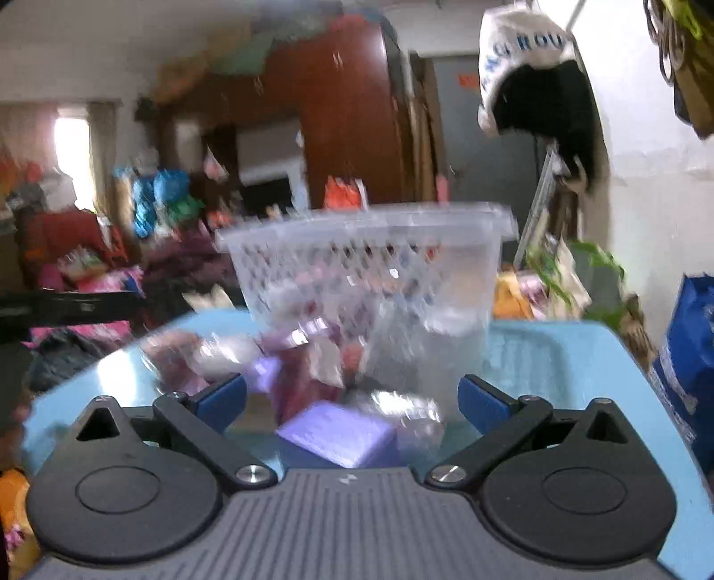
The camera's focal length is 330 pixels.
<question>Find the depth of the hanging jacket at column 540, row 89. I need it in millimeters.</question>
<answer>Roughly 944 millimeters.</answer>
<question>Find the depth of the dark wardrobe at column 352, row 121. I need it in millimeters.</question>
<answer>Roughly 2290 millimeters.</answer>
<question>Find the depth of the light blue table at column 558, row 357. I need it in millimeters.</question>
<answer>Roughly 262 millimeters.</answer>
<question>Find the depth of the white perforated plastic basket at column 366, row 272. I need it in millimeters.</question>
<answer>Roughly 257 millimeters.</answer>
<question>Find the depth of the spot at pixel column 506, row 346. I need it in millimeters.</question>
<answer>Roughly 295 millimeters.</answer>
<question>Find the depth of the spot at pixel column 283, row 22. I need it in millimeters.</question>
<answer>Roughly 2149 millimeters.</answer>
